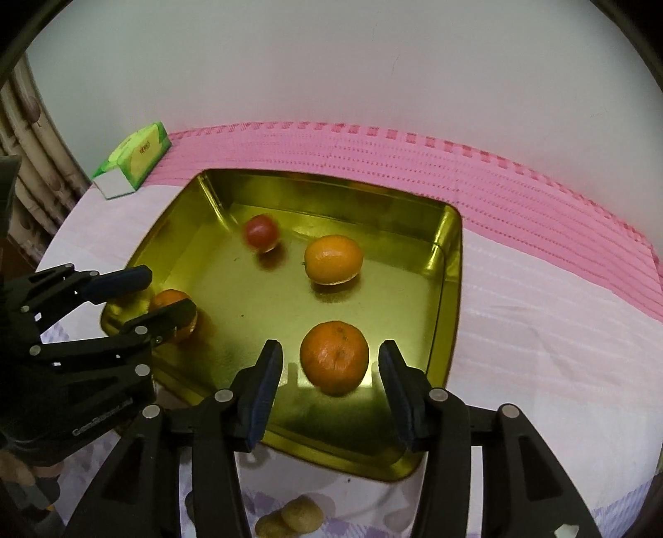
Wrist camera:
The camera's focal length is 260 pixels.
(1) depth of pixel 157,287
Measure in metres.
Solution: about 0.198m
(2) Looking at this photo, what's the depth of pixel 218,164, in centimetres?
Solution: about 29.3cm
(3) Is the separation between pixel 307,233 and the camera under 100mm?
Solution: no
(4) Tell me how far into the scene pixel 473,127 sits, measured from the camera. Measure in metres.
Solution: about 0.242m
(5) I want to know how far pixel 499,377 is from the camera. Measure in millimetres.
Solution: about 142mm
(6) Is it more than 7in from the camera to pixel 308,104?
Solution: yes
